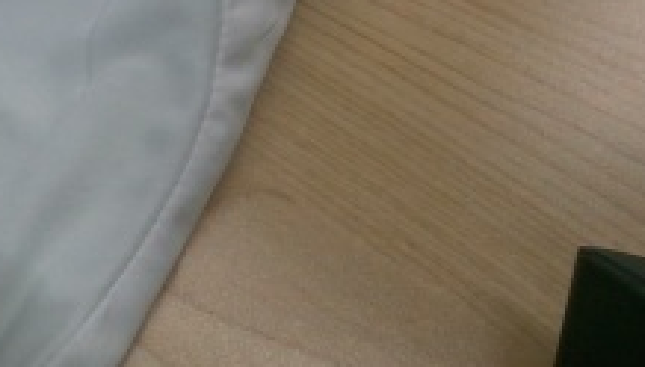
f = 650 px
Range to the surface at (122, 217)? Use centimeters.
Roughly 10.1 cm.

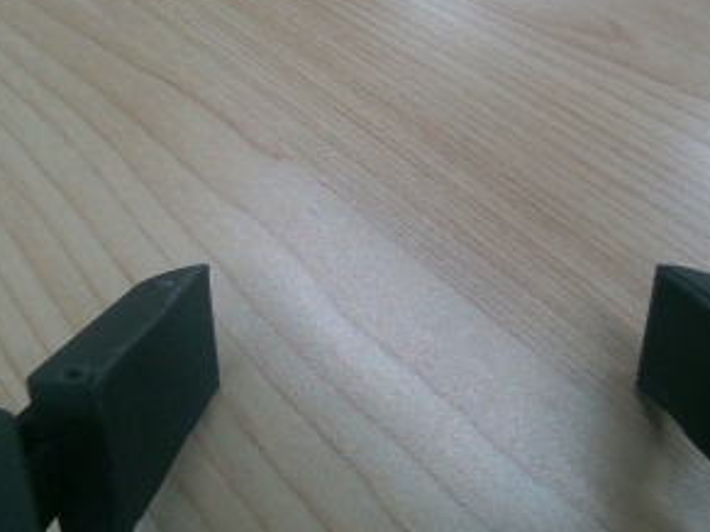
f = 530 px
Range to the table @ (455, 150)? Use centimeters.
Roughly 12.6 cm.

